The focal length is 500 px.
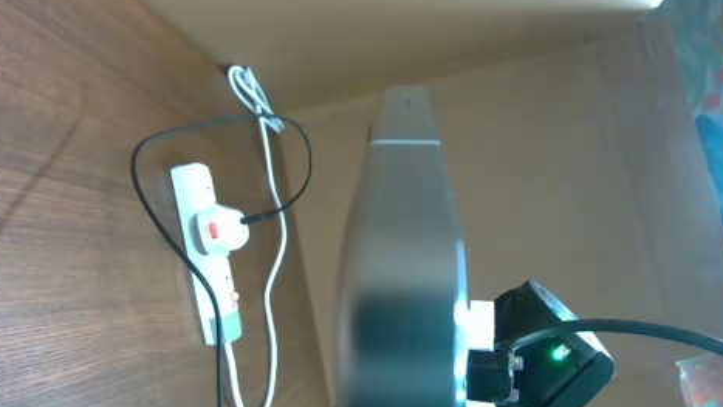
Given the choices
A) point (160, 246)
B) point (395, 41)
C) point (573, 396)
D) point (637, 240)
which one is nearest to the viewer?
point (573, 396)

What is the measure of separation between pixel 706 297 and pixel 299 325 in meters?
0.722

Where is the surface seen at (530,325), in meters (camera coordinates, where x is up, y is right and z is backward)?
(-0.067, 0.092, -0.263)

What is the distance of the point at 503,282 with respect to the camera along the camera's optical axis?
89.9 cm

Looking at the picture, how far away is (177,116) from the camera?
2.006 feet

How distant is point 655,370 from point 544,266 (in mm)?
275

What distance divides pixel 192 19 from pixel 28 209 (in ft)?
1.224

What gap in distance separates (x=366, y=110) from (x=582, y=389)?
30.75 inches

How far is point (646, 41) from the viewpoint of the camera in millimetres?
881

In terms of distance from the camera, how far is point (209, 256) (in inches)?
21.97

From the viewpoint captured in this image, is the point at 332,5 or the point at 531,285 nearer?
the point at 531,285

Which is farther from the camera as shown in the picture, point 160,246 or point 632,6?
point 632,6

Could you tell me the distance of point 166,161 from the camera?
0.563 metres

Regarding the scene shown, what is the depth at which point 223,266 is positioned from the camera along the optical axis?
1.899 ft

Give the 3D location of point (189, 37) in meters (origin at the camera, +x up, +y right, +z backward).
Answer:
(0.216, -0.224, -0.690)

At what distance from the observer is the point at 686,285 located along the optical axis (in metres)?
0.841

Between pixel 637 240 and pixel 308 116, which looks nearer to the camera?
pixel 637 240

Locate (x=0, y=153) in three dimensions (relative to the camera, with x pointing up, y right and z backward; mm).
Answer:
(32, -239, -353)

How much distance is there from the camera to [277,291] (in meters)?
0.806

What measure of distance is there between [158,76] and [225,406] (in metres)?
0.377

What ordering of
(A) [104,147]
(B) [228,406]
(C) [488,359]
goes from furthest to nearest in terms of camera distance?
1. (B) [228,406]
2. (A) [104,147]
3. (C) [488,359]

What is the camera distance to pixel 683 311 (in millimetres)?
840

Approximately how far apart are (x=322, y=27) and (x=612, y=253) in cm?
62.4
